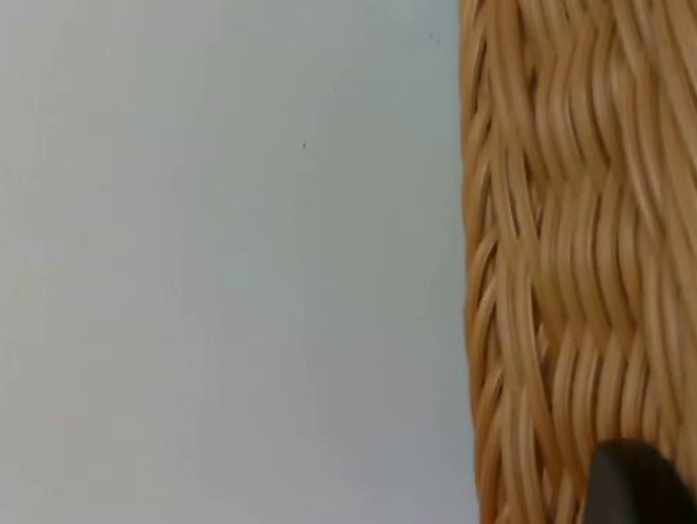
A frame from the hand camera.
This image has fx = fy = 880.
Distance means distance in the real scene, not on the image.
As the crow flies, pixel column 257, row 384 to pixel column 256, row 38 is 107 mm.
Pixel column 259, row 236 appears at a camera distance of 269 mm.
Pixel column 256, row 38 appears at a camera distance of 276 mm.
Along the camera's viewing axis, pixel column 344, row 85 is 291 mm out.
From the viewpoint of this photo, pixel column 100, row 44 is 252 mm away.
Along the camera's viewing axis, pixel column 257, row 384 is 263 mm out.
